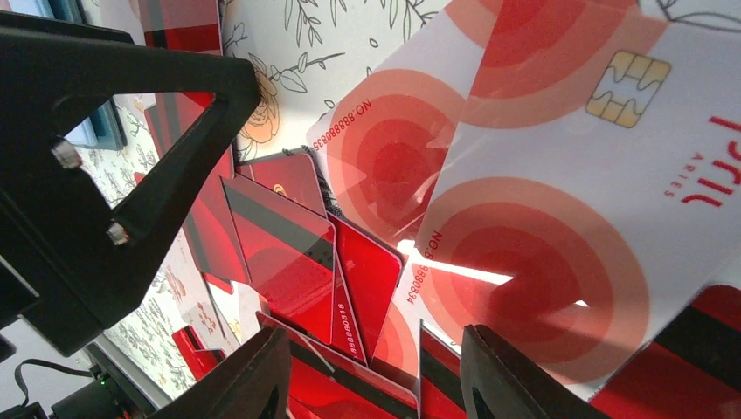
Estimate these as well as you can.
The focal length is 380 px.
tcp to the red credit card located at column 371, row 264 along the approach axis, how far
2.8 centimeters
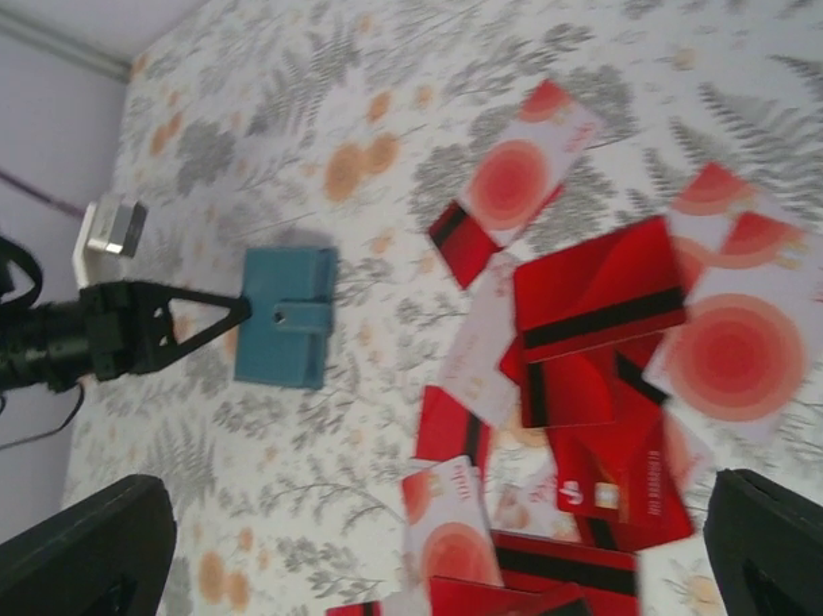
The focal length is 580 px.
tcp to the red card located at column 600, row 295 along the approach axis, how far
18.9 centimeters
